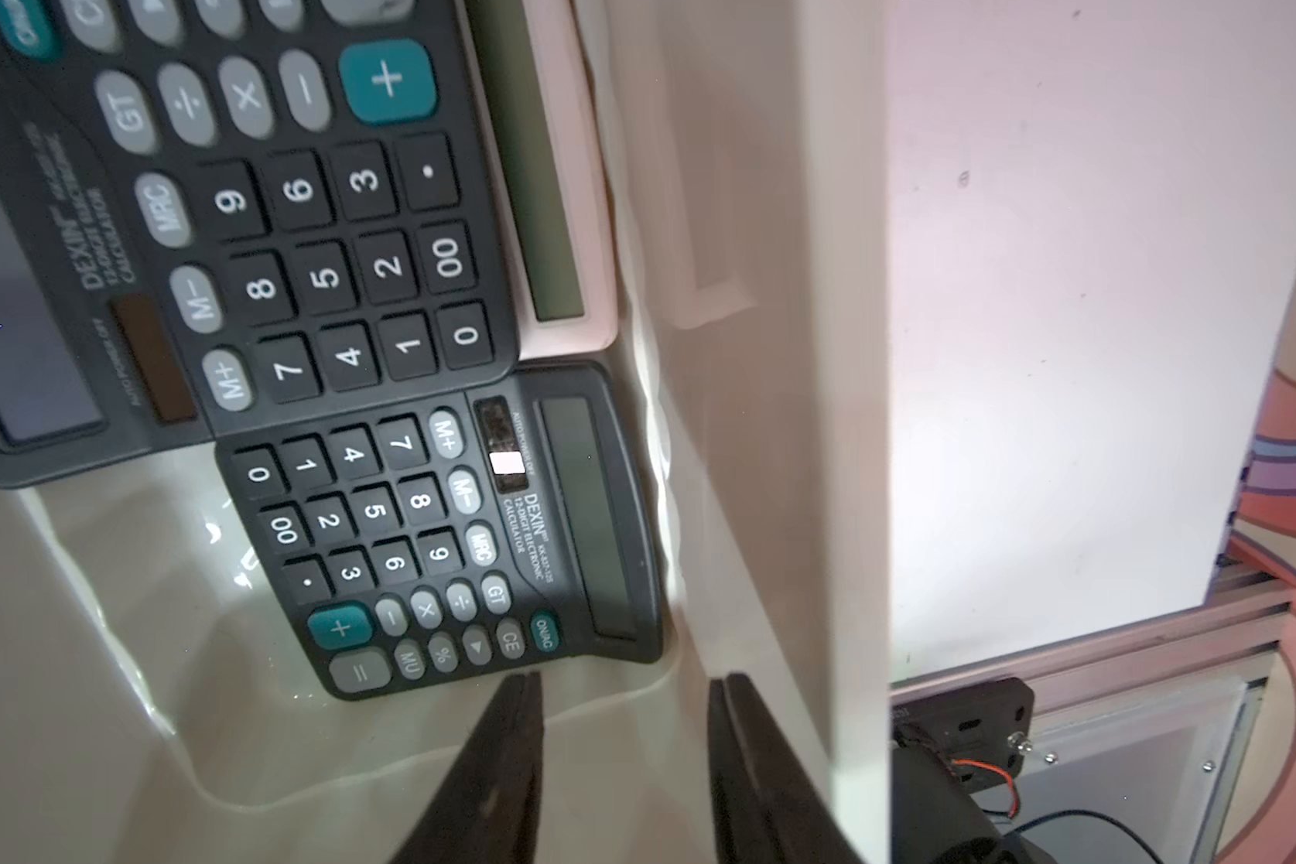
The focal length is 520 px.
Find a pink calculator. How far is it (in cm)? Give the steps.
Position in the image: (559, 188)
Opposite edges: (489, 156), (596, 138)
Size in pixels = sqrt((596 - 489)^2 + (156 - 138)^2) = 109 px
Physical size ≈ 3.2 cm
Depth = focal length * physical size / size in pixels = 520 * 3.2 / 109 = 15.3 cm
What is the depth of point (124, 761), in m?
0.16
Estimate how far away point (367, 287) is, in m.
0.15
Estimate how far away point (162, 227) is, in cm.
13.3
